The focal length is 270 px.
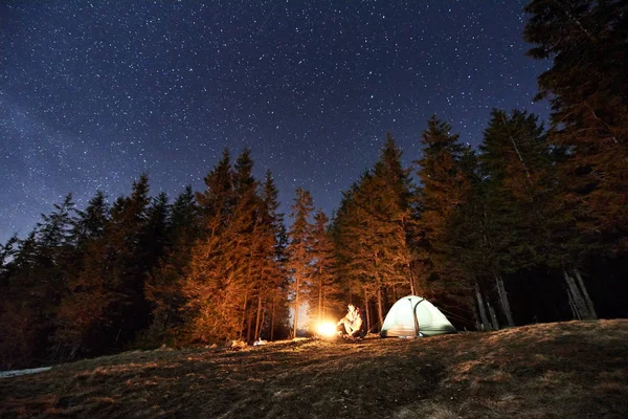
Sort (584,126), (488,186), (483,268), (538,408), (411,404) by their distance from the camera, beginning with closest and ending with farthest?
(538,408), (411,404), (584,126), (483,268), (488,186)

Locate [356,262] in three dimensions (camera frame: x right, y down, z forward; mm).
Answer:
(3718, 4636, 23906)

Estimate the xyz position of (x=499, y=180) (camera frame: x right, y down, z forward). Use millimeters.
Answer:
(14219, -2203, 20859)

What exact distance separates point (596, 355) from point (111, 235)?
1235 inches

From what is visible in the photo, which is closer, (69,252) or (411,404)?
(411,404)

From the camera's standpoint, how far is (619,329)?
7398 millimetres

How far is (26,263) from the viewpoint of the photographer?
1287 inches

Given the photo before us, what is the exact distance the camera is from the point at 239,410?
5.93m

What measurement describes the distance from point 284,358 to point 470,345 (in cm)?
679

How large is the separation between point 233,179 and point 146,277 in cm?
1433

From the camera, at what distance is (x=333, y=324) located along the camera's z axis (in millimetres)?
19766

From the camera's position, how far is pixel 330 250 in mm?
32062

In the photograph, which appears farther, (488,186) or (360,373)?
(488,186)

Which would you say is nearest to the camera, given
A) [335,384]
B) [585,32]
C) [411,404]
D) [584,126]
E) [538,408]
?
[538,408]

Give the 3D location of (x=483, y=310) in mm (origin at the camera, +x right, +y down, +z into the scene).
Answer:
(10631, 6352, 17141)

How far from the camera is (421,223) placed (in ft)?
68.9

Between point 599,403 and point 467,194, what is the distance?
17.1 m

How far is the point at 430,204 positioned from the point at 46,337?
130ft

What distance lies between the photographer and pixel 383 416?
4.93 m

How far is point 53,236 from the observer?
3234 cm

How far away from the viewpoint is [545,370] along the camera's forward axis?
5.38m

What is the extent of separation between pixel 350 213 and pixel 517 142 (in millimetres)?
15513

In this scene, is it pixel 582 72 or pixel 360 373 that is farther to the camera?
pixel 582 72
